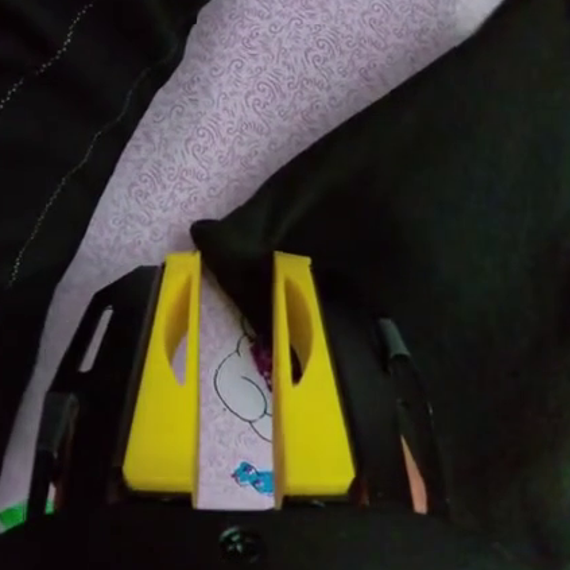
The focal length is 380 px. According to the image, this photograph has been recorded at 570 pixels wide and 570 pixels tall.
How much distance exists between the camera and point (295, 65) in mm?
200

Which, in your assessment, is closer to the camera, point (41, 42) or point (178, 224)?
point (41, 42)

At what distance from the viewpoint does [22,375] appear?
0.201 meters

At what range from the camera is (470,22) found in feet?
0.657

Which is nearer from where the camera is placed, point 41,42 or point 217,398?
point 41,42

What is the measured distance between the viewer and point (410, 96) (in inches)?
6.58

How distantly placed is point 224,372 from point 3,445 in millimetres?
177

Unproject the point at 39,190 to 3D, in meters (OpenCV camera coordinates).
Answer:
(-0.100, -0.038, 0.130)

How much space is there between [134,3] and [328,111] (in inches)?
5.10

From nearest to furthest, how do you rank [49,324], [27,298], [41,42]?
1. [41,42]
2. [27,298]
3. [49,324]

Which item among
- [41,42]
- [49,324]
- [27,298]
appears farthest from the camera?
[49,324]

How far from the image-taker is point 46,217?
142 millimetres

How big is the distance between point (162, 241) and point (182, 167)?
0.046m

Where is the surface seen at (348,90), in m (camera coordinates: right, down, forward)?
(0.040, -0.114, 0.207)

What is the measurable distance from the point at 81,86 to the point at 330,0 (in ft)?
0.536

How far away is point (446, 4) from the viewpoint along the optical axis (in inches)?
7.71

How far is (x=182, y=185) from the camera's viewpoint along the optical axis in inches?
8.34

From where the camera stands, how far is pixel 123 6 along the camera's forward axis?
0.105 metres

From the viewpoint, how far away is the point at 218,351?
0.230 metres

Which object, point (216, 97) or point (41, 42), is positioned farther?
point (216, 97)

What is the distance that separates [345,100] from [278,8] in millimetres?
70

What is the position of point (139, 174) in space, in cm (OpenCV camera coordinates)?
(-8.6, -6.6, 20.8)
